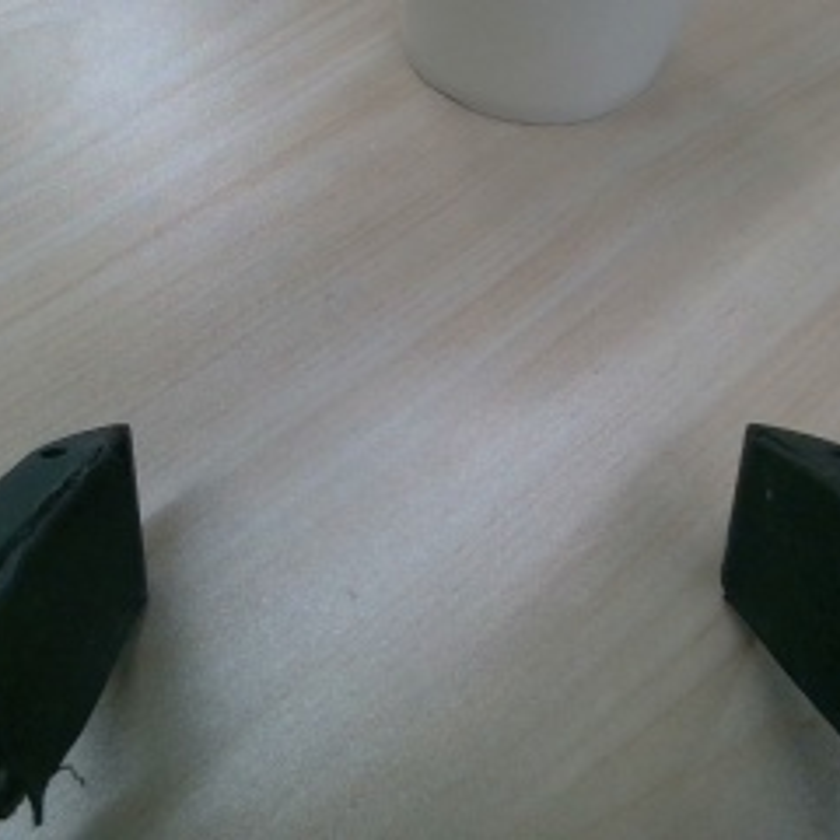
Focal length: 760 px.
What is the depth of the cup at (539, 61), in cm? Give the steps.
Actual span ~ 5.0 cm
Edge pixels: (411, 61), (663, 61)
Span in pixels = 663 - 411 = 252 px
Depth = focal length * actual span / span in pixels = 760 * 5.0 / 252 = 15.1 cm
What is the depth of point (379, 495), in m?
0.118
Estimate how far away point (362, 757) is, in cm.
10.0
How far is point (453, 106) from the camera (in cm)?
15.5
